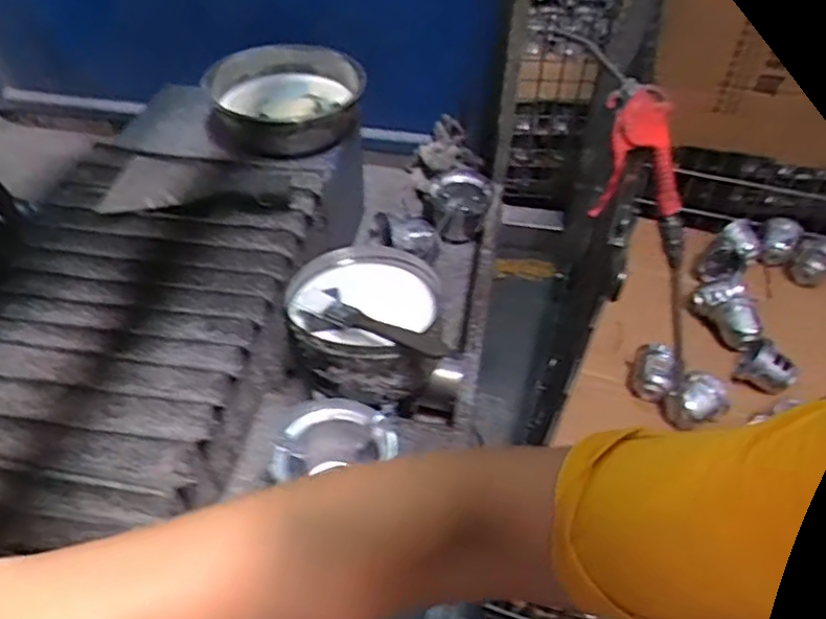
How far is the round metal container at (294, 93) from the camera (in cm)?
82.1
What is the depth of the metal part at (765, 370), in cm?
121.9
